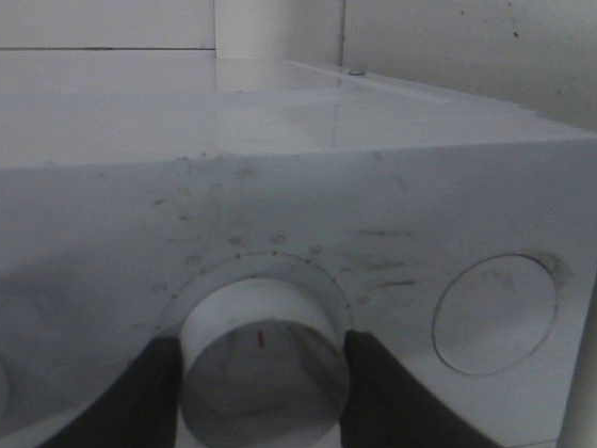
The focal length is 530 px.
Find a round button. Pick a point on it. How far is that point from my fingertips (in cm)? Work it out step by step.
Where the fingertips would meet: at (257, 374), depth ≈ 12.0 cm
Round button: at (497, 314), depth ≈ 13.8 cm
Forward = object depth − fingertip depth = 13.8 − 12.0 = 1.8 cm
Right of the fingertips ≈ 6.2 cm
Down from the fingertips ≈ -1.1 cm
Total distance = √(forward² + right² + down²) = √(1.8² + 6.2² + (-1.1)²) = 6.5 cm
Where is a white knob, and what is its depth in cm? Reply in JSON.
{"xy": [262, 364], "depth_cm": 10.7}
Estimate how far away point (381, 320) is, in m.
0.131
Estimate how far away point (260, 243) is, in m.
0.117
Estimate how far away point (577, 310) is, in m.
0.144
